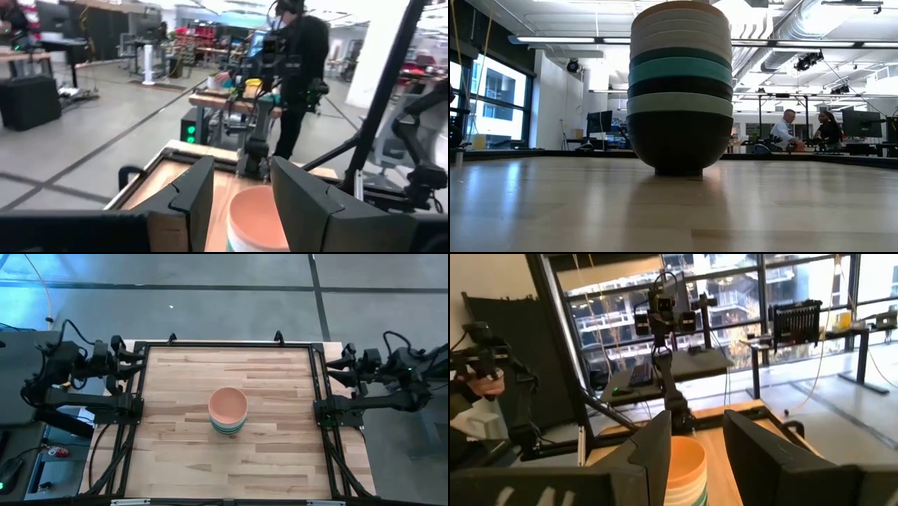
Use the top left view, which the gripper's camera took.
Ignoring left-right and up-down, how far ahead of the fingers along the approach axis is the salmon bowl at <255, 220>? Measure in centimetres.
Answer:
23.8 cm
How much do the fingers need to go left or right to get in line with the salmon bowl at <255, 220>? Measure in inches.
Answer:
right: 1.8 in
